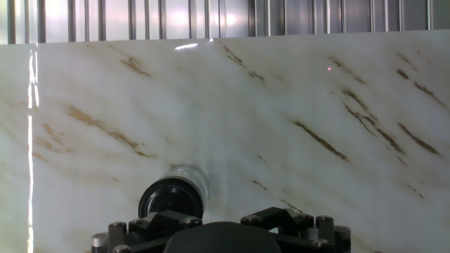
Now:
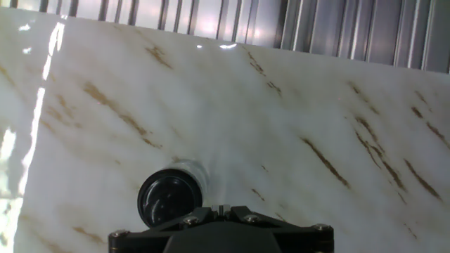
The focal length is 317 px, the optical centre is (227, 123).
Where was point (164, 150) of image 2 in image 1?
[159, 159]
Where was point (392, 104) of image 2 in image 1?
[377, 70]
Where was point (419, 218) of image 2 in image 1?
[422, 178]
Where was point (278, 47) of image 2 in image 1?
[253, 33]
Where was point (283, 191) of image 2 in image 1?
[284, 177]
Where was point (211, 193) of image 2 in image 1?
[214, 192]
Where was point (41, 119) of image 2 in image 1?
[33, 150]
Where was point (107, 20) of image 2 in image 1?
[78, 39]
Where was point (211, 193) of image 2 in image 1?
[213, 192]
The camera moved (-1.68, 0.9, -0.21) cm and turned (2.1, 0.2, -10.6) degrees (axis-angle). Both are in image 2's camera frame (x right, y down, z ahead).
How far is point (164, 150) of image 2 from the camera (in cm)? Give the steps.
Same point in image 1: (159, 159)
Lens distortion: small
With the camera's turn undone = (159, 159) rotated by (-2.1, -0.2, 10.6) degrees = (151, 157)
Shift in x = 151 - 164 = -13 px
Pixels from centre = 151 - 227 = -76 px
Depth = (focal length * move right - pixels from centre * move ahead) / shift = (317 * (-1.68) - (-76) * (-0.21)) / (-13) = (-532.56 - 15.96) / (-13) = -548.52 / (-13) = 42.2 cm
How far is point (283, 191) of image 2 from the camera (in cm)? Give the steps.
Same point in image 1: (284, 177)
Lens distortion: small
With the camera's turn undone = (284, 177) rotated by (-2.1, -0.2, 10.6) degrees = (271, 198)
Shift in x = 271 - 283 = -12 px
Pixels from centre = 271 - 227 = 44 px
Depth = (focal length * move right - pixels from centre * move ahead) / shift = (317 * (-1.68) - 44 * (-0.21)) / (-12) = (-532.56 - (-9.24)) / (-12) = -523.32 / (-12) = 43.6 cm
